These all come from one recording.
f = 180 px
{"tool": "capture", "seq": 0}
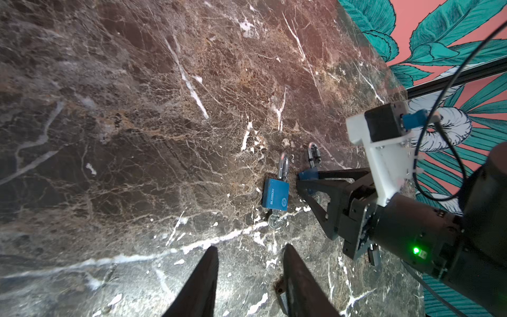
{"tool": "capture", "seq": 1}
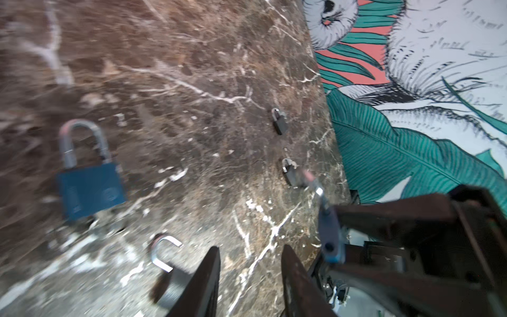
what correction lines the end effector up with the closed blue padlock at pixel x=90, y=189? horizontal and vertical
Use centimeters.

left: 12.3 centimeters and up: 0.0 centimeters

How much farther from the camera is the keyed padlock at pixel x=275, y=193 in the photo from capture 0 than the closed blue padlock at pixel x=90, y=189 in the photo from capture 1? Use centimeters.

8.4 centimeters

